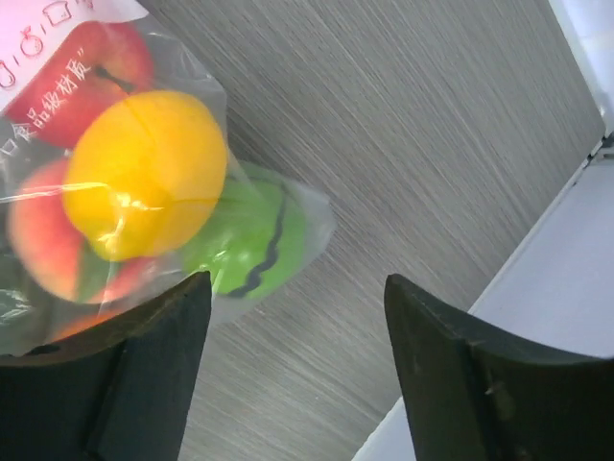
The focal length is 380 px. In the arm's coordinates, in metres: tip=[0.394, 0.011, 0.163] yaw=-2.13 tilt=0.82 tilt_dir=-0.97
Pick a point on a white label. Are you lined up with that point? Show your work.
White label: pixel (35, 26)
Where the gripper would land, going straight down: (223, 233)
Gap right in the image: about -0.092 m
Gap up in the image: about 0.102 m
Image right, in the arm's axes = (cos(yaw), sin(yaw)) = (cos(-2.13), sin(-2.13)) = (-0.531, -0.848)
Image up, in the arm's axes = (-sin(yaw), cos(yaw)) = (0.848, -0.531)
Move = gap right * image right + gap up * image up = -0.092 * (-0.531, -0.848) + 0.102 * (0.848, -0.531) = (0.135, 0.024) m
Target = tip + move = (0.394, 0.011) + (0.135, 0.024) = (0.529, 0.035) m
Distance to move = sqrt(0.135^2 + 0.024^2) = 0.137 m
Lined up (within 0.02 m)? 0.137 >= 0.02, so no
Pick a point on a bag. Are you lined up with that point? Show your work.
Bag: pixel (129, 197)
Where the gripper would land, going straight down: (223, 233)
Gap right in the image: about -0.060 m
Gap up in the image: about 0.033 m
Image right, in the arm's axes = (cos(yaw), sin(yaw)) = (cos(-2.13), sin(-2.13)) = (-0.531, -0.848)
Image up, in the arm's axes = (-sin(yaw), cos(yaw)) = (0.848, -0.531)
Move = gap right * image right + gap up * image up = -0.060 * (-0.531, -0.848) + 0.033 * (0.848, -0.531) = (0.060, 0.033) m
Target = tip + move = (0.394, 0.011) + (0.060, 0.033) = (0.454, 0.044) m
Distance to move = sqrt(0.060^2 + 0.033^2) = 0.068 m
Lined up (within 0.02 m)? 0.068 >= 0.02, so no
